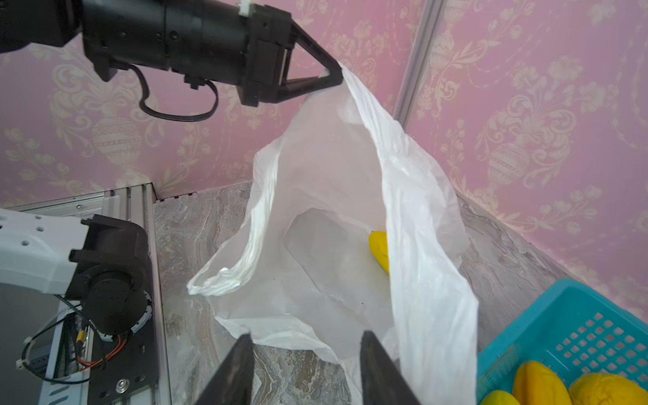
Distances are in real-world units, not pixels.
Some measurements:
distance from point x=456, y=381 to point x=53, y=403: 16.6 inches.
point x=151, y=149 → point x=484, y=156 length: 30.7 inches.
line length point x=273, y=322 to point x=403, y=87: 28.1 inches.
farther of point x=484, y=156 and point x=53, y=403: Point x=484, y=156.
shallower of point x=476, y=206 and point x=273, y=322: Point x=273, y=322.
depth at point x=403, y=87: 31.7 inches.
